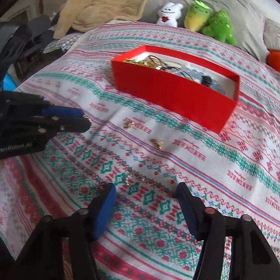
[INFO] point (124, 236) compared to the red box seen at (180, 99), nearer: Point (124, 236).
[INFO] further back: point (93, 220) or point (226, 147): Point (226, 147).
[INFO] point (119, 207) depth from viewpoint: 10.6 cm.
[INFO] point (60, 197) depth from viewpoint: 10.5 cm.
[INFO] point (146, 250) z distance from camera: 7.8 cm.
